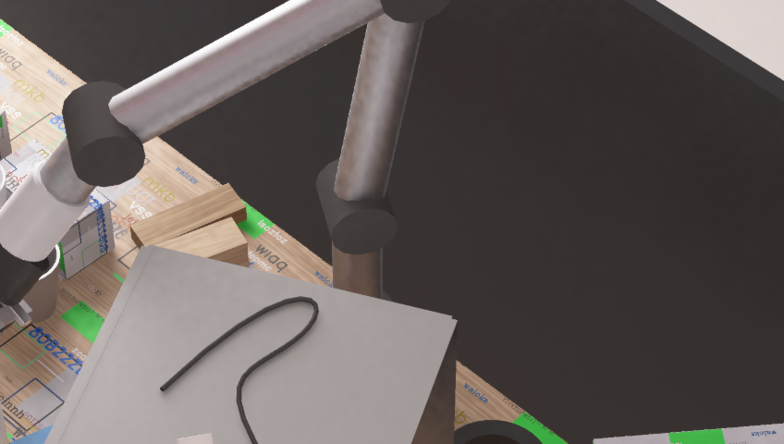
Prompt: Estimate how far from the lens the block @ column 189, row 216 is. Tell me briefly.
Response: Roughly 9.0 feet from the viewpoint.

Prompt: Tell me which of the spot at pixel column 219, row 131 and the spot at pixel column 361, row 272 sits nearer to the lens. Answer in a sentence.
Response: I'd say the spot at pixel column 361, row 272.

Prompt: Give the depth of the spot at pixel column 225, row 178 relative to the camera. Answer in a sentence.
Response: The camera is 10.2 feet from the spot at pixel column 225, row 178.

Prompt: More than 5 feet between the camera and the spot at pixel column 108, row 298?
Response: yep

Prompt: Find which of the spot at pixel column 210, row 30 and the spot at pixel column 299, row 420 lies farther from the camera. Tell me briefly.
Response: The spot at pixel column 210, row 30, I'd say.

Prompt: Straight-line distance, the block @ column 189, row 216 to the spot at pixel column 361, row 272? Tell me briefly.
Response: Around 0.9 feet.

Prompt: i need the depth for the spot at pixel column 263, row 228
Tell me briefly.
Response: About 9.0 feet.

